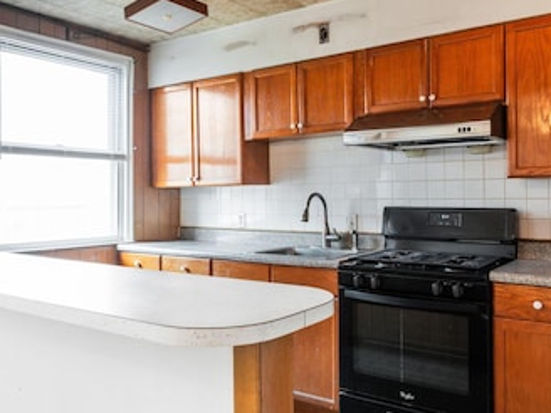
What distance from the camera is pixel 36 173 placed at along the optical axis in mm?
3568

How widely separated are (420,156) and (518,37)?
89 centimetres

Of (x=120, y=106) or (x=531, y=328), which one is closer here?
(x=531, y=328)

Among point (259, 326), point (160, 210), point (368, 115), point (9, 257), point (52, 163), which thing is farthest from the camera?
point (160, 210)

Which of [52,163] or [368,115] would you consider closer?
[368,115]

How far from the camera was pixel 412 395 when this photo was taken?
2574 millimetres

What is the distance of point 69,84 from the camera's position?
12.3 feet

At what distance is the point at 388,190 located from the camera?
3.31m

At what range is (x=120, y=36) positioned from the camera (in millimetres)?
3966

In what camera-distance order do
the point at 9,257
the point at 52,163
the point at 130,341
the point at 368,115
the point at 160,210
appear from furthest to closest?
the point at 160,210
the point at 52,163
the point at 368,115
the point at 9,257
the point at 130,341

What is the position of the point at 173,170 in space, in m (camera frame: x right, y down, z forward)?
(-0.80, -0.29, 4.10)

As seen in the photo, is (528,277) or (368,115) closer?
(528,277)

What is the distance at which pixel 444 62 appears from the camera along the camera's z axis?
281cm

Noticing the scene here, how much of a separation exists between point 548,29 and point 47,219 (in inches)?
131

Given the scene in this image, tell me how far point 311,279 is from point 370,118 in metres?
1.02

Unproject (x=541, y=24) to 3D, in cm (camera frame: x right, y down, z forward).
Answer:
(134, -92, 250)

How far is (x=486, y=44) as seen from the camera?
2.68 m

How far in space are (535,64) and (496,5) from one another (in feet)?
1.26

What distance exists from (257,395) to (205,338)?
0.20m

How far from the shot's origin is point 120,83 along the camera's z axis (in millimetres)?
4082

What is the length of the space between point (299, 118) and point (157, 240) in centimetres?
173

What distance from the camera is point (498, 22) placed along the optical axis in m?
2.64

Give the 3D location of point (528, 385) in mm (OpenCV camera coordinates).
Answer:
(1139, 802, 2278)
